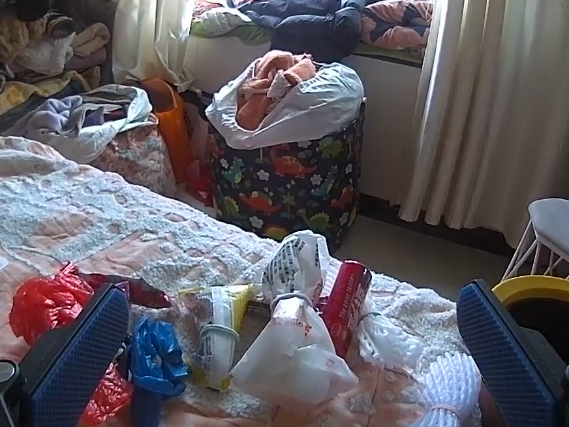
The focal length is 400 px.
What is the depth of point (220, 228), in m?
0.49
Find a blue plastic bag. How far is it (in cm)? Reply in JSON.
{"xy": [153, 355], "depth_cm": 24.6}
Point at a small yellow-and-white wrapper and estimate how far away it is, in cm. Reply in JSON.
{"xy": [219, 331], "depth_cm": 28.3}
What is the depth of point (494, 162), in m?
1.29
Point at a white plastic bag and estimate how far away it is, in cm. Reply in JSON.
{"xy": [296, 345], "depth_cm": 24.3}
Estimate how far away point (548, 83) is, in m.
1.11
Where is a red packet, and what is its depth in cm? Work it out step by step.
Location: (347, 304)
Edge pixels: (320, 299), (361, 313)
Apparent size = sqrt((361 - 320)^2 + (313 - 299)^2) = 43 px
Real size: about 3.5 cm
Distance from the camera = focal length * real size / apparent size = 400 * 3.5 / 43 = 32.6 cm
